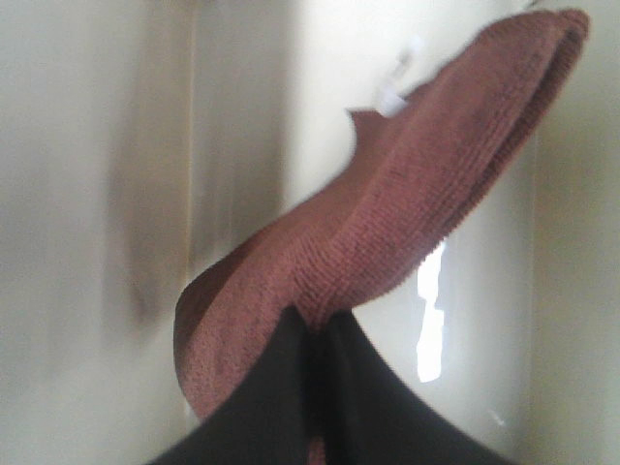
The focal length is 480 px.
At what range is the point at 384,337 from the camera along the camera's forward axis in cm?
31.4

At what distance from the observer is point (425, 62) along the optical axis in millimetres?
306

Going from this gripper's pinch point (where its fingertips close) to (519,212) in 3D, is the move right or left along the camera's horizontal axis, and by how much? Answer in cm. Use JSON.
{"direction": "right", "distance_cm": 13.2}

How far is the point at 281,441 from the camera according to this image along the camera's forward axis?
0.215 feet

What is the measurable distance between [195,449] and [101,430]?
25.6 cm

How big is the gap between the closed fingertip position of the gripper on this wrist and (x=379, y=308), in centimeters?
20.1

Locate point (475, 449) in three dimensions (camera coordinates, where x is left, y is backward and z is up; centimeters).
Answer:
(-2.1, -6.3, -3.0)

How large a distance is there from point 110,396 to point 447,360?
20.7 centimetres

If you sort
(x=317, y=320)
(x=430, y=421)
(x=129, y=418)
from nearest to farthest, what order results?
(x=430, y=421) < (x=317, y=320) < (x=129, y=418)

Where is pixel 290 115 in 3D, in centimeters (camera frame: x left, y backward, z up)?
(1.3, -30.9, 6.4)

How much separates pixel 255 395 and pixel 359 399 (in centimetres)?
1.7

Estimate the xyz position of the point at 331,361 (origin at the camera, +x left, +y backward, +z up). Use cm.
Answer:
(-0.4, -9.3, -2.8)

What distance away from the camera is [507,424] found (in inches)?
12.46

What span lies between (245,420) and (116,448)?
261 mm

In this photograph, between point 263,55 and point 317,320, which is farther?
point 263,55

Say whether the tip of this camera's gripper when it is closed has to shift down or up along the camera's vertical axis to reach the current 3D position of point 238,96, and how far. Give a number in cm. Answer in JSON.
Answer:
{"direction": "up", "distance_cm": 10.7}

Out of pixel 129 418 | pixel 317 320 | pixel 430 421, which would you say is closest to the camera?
pixel 430 421

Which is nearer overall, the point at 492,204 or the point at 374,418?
the point at 374,418

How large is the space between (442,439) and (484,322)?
0.882 feet

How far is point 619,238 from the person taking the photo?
0.801 feet

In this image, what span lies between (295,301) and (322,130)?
20.7 centimetres

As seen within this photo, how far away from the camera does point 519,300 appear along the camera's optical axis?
310 mm

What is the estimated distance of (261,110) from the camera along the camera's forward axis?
30.9cm

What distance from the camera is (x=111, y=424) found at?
0.283 metres

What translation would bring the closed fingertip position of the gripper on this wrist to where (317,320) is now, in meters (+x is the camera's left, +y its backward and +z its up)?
(-0.001, 0.008, 0.007)

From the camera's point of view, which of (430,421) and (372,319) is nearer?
(430,421)

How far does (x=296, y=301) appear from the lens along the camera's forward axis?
11.7 cm
